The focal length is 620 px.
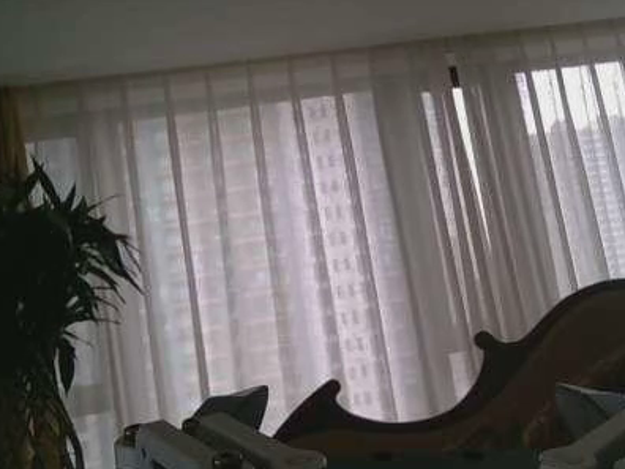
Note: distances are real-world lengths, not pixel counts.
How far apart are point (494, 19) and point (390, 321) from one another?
1375mm

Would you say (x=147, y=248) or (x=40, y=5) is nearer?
(x=40, y=5)

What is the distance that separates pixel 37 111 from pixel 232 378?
1463mm

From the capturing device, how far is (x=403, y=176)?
2804 mm

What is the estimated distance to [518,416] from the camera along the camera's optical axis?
1.99m

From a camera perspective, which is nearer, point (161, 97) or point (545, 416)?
point (545, 416)

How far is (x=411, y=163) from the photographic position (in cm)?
281.4

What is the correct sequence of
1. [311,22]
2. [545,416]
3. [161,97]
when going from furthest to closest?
[161,97] > [311,22] > [545,416]

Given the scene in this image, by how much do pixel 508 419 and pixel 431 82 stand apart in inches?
63.40

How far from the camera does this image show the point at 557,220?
2773 millimetres

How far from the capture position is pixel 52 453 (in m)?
2.09

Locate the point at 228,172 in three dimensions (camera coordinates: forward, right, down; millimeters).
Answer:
(2815, -367, -274)

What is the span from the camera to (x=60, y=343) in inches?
83.22

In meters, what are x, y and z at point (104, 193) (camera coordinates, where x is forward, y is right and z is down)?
(2.814, -0.896, -0.179)

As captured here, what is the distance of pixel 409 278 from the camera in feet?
8.93

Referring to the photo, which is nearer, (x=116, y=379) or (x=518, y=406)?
(x=518, y=406)

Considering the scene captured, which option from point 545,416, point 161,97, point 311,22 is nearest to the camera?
point 545,416

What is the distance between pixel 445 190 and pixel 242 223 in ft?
3.04

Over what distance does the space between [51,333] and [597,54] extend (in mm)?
2656

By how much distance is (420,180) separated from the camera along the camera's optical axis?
2.80 meters

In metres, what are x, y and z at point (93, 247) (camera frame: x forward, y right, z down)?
(2.142, -0.719, 0.042)

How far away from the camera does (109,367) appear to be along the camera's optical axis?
269.9cm

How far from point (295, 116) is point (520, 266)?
48.32 inches
